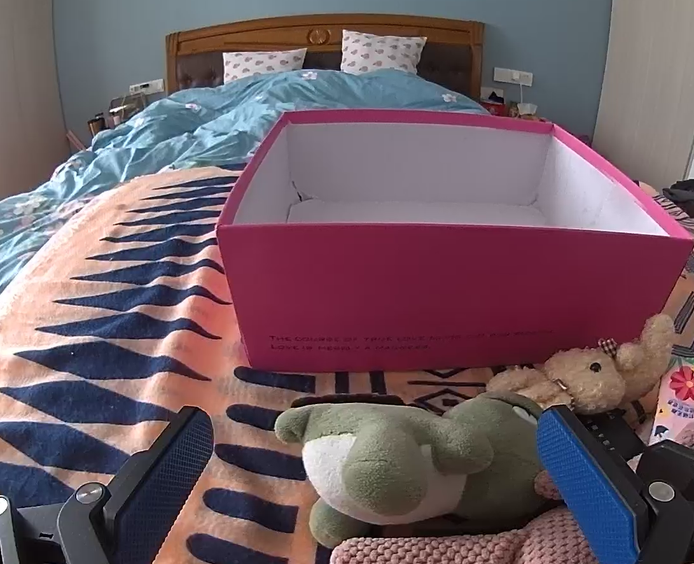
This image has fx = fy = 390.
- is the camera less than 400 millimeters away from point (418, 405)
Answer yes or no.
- yes
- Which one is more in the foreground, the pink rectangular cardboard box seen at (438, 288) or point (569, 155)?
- Pretty sure it's the pink rectangular cardboard box seen at (438, 288).
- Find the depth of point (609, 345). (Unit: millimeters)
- It's about 191 millimeters away.
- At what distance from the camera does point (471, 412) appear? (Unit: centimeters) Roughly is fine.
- I'd estimate 16 centimeters.
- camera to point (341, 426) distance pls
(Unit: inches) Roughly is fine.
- Approximately 6 inches.
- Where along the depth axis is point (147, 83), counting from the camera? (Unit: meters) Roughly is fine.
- Looks like 1.99 meters.
